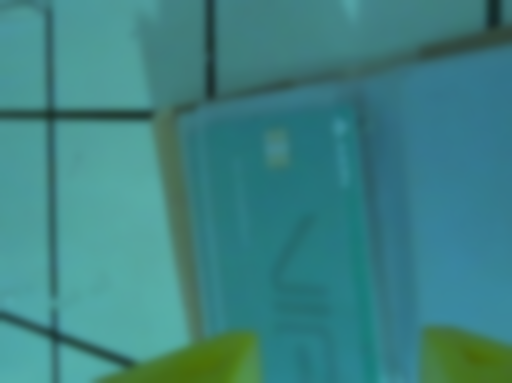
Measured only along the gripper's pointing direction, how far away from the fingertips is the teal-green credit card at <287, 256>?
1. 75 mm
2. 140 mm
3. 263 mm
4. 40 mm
1
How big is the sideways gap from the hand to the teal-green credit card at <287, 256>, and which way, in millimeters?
left 14 mm
